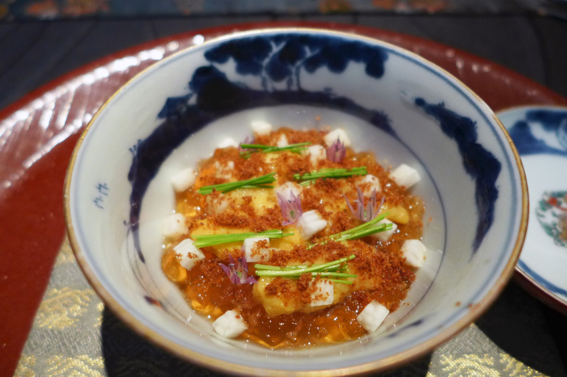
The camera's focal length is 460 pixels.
depth from camera for the surface at (82, 189) Answer: 131 millimetres
Estimate how far from the lens the surface at (431, 170) is. Answer: 166 millimetres
Report the depth value at the white diced cube at pixel (229, 324). Answer: 137 millimetres
How far apart, point to point, are the green chive sprig at pixel (235, 237) and the purple chive flower at pixel (369, 206)? Answer: 47 millimetres
Need depth of the green chive sprig at pixel (235, 237) from the camera. Answer: 149 millimetres
